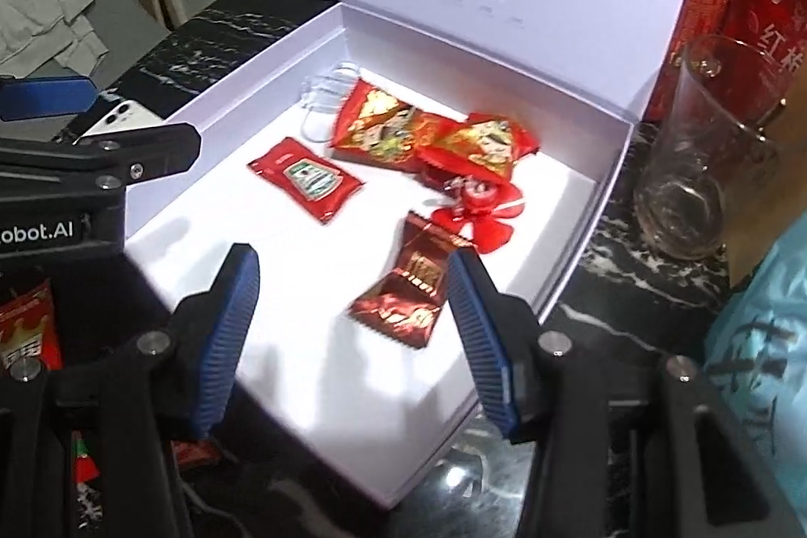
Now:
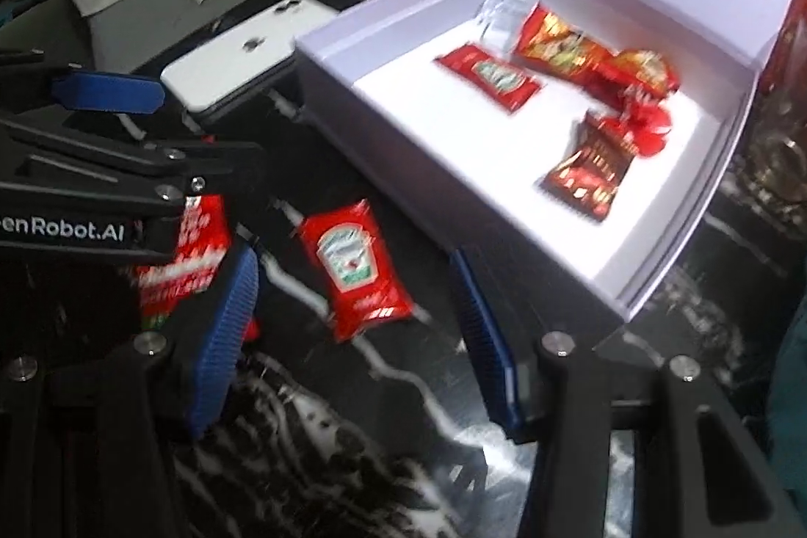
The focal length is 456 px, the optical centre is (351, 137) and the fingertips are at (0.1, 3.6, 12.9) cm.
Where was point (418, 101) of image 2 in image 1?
[229, 220]
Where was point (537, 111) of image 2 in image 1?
[356, 215]
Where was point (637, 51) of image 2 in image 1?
[479, 120]
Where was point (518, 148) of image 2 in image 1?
[329, 266]
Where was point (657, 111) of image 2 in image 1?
[506, 190]
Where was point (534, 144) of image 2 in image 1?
[350, 257]
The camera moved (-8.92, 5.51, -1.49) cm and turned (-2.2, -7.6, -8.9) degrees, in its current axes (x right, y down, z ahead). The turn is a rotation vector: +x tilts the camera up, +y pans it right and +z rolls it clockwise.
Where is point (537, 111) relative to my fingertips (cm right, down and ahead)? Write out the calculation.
Match in image 1: (356, 215)
Lens distortion: too large to triangulate
Depth by eye: about 27.8 cm
Right of the camera: about 12.1 cm
Down from the camera: about -1.7 cm
From the fingertips = (right, down, depth) - fingertips = (12.1, -1.7, 27.8) - (0.1, 3.6, 12.9) = (12.0, -5.3, 14.9) cm
If I closed now, would that point be between the fingertips? no
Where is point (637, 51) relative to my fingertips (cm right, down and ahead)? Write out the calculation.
Match in image 1: (479, 120)
Lens distortion: too large to triangulate
Depth by eye: about 26.5 cm
Right of the camera: about 19.7 cm
Down from the camera: about -6.0 cm
From the fingertips = (right, down, depth) - fingertips = (19.7, -6.0, 26.5) - (0.1, 3.6, 12.9) = (19.6, -9.6, 13.6) cm
If I closed now, would that point be between the fingertips? no
